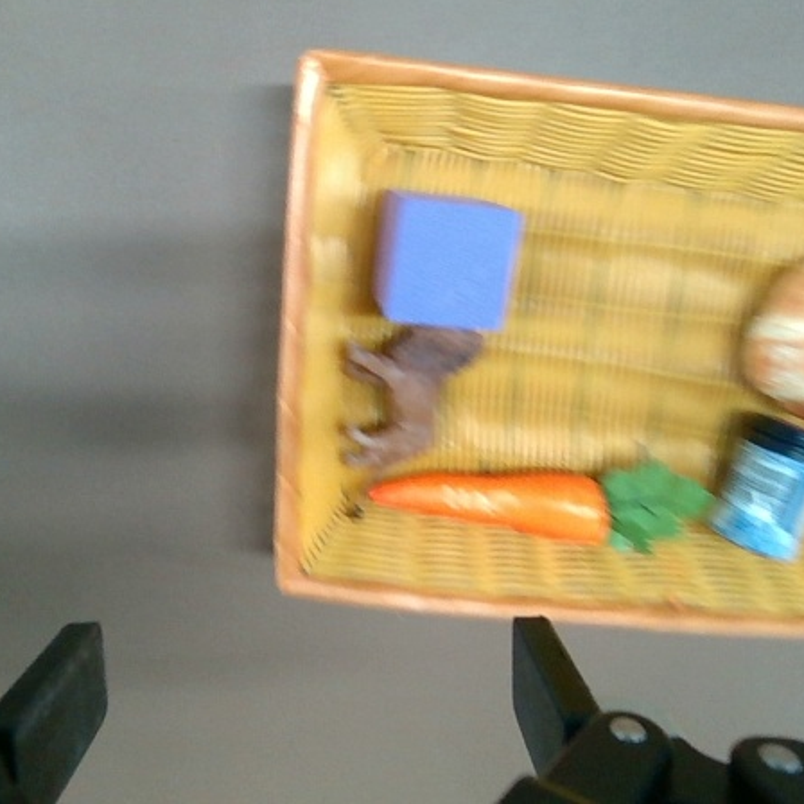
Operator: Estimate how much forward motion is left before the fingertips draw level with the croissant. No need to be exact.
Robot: 0.23 metres
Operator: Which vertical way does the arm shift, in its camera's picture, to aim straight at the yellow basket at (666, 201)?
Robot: up
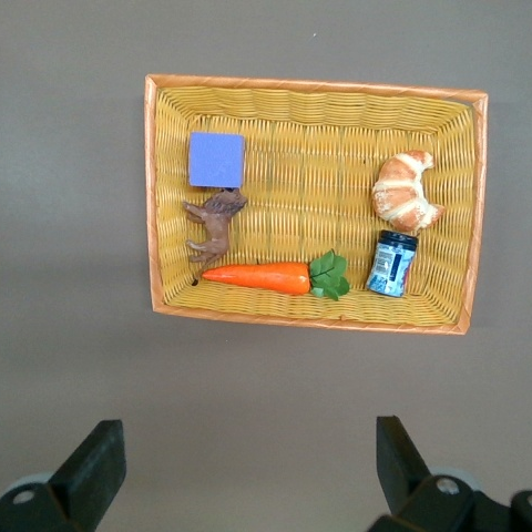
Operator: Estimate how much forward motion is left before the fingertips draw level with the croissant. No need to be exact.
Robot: 0.36 metres
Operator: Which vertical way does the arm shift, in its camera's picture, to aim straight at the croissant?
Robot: up
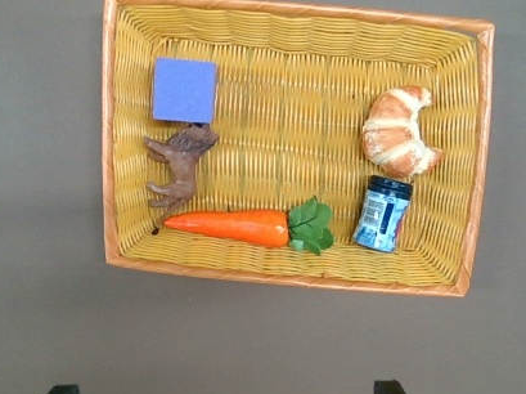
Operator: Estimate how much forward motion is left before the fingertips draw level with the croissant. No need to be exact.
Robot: 0.37 metres
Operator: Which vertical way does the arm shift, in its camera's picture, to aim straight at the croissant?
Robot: up
